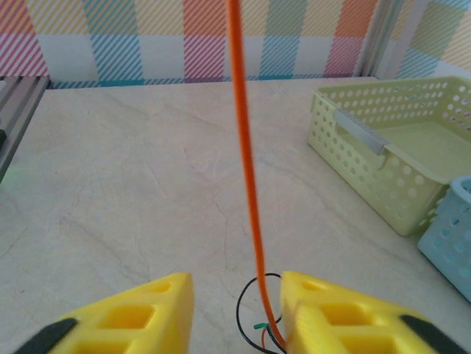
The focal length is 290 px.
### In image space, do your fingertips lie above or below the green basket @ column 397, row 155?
The fingertips appear below the green basket @ column 397, row 155 in the photo.

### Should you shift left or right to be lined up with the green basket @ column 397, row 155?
That's right.

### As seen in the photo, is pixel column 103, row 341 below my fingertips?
Yes.

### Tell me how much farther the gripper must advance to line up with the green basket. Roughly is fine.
Approximately 7 in.

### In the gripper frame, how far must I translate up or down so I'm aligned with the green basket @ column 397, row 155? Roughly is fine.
Go 1 in down.

